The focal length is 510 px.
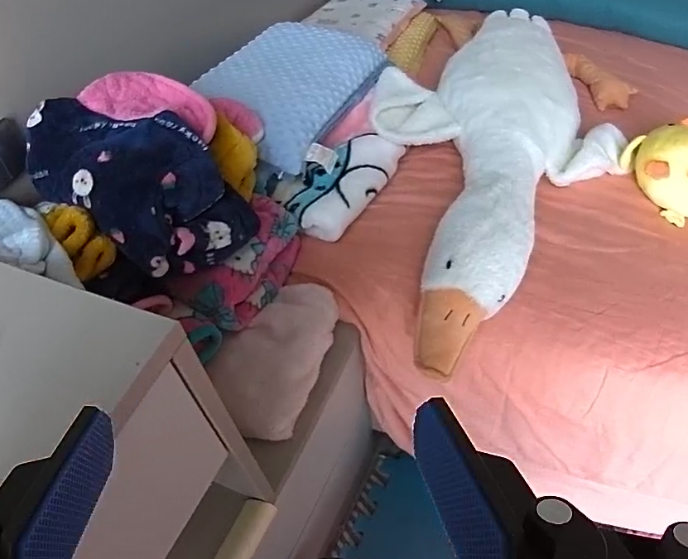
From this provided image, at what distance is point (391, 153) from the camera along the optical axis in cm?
85.2

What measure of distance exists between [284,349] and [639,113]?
0.917 metres

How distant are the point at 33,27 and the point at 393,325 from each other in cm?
70.4

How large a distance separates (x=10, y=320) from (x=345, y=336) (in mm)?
454

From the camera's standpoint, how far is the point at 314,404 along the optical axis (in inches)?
25.68

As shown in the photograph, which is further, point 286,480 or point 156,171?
point 286,480

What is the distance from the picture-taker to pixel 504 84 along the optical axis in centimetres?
79.7

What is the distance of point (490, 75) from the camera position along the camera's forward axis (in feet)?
2.678

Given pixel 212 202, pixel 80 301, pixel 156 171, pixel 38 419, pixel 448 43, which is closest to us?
pixel 38 419

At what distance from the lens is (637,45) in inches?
49.18

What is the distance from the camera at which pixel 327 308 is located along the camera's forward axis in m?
0.695

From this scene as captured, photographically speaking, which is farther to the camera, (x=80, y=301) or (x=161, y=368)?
(x=80, y=301)

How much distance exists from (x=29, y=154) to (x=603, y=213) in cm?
88.6

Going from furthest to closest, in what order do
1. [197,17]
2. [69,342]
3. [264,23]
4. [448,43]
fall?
[448,43], [264,23], [197,17], [69,342]

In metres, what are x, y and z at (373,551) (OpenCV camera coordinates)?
(0.073, 0.521, 0.882)

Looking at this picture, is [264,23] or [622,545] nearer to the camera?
[622,545]

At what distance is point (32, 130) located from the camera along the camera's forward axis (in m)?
0.582

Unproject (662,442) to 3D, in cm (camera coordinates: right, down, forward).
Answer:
(47.2, 22.9, 60.7)

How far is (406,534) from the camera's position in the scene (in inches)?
35.37

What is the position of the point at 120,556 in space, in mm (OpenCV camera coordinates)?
(-159, 209, 312)

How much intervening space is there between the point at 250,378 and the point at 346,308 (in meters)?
0.178

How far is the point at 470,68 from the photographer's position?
2.802ft

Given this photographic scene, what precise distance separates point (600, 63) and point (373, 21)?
61.7 cm
